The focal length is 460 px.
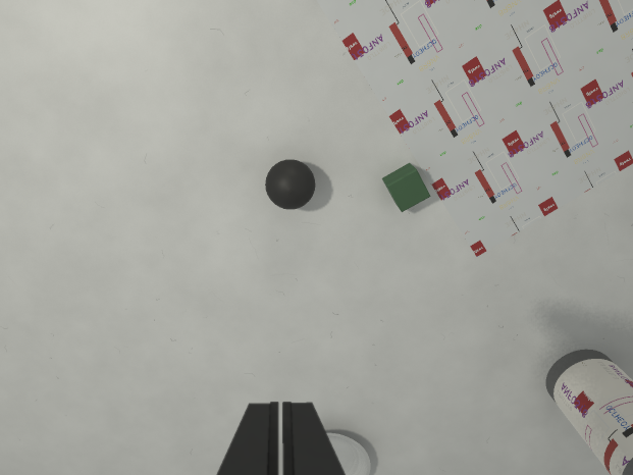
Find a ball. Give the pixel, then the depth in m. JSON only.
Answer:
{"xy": [289, 185], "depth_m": 0.346}

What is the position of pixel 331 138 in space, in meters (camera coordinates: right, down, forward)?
(0.012, -0.081, 0.374)

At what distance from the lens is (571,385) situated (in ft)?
1.42

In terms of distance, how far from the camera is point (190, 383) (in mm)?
454

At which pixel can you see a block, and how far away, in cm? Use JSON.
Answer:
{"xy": [406, 187], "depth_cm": 36.4}

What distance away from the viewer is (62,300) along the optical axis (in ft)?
1.36

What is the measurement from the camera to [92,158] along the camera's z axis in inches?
14.60

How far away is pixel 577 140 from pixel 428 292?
176 millimetres

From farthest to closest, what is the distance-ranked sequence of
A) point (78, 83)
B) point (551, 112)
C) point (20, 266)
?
1. point (20, 266)
2. point (551, 112)
3. point (78, 83)

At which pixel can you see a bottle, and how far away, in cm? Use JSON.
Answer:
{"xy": [614, 421], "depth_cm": 38.3}

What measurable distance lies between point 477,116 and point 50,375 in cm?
45.8

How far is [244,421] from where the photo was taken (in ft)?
0.34

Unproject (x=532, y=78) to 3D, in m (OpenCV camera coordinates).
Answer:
(0.169, -0.124, 0.364)

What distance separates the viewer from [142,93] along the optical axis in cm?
35.4

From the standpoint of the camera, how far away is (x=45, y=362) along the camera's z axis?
0.44 metres

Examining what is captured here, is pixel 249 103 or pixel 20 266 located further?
pixel 20 266

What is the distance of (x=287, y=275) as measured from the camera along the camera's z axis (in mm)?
416

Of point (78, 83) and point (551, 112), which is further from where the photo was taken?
point (551, 112)

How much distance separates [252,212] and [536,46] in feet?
0.85

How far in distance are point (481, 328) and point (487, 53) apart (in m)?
0.24
